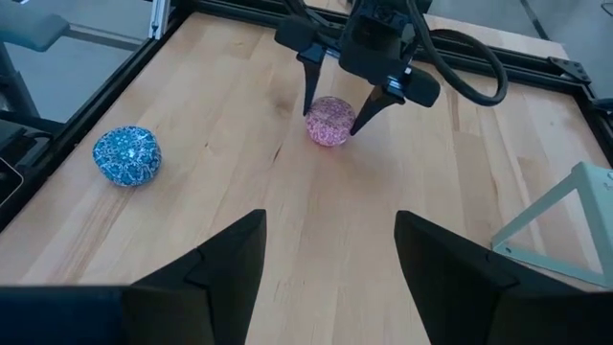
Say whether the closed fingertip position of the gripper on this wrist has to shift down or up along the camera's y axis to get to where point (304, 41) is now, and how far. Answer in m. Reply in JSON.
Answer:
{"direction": "up", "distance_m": 0.154}

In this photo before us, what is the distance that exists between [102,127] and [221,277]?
0.406 meters

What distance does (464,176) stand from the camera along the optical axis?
41.0 cm

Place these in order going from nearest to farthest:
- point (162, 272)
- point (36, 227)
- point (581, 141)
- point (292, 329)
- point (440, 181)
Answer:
point (162, 272) → point (292, 329) → point (36, 227) → point (440, 181) → point (581, 141)

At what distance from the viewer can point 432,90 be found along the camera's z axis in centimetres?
33.3

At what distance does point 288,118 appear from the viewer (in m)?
0.434

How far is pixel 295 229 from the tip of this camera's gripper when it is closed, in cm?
23.2

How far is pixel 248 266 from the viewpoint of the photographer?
82 millimetres

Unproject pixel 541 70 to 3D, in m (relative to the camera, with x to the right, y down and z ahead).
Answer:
(0.445, -0.189, 0.578)

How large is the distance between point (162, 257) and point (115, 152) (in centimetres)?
11.8

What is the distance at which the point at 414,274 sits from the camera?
0.299ft

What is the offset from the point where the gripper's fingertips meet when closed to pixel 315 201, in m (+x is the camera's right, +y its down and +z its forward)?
(0.002, 0.017, 0.250)

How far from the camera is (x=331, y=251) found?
0.326 meters

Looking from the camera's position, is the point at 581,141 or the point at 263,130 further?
the point at 581,141

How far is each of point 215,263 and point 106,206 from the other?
1.048 ft

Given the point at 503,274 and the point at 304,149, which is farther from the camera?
the point at 304,149

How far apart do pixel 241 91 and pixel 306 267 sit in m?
0.274

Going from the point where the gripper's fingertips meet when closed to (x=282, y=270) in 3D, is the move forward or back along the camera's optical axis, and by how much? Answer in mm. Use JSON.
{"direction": "forward", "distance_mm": 198}

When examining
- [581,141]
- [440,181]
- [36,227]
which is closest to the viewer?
[36,227]

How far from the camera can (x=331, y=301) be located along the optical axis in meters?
0.295

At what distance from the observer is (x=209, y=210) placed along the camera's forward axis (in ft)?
1.103

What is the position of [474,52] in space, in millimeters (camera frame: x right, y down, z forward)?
(316, -221, 575)

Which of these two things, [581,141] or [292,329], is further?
[581,141]

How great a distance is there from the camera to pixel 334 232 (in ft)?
1.111

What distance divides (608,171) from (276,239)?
297mm

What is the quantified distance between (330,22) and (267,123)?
0.264 meters

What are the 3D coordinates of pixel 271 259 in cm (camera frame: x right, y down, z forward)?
(-3.4, 8.9, 31.3)
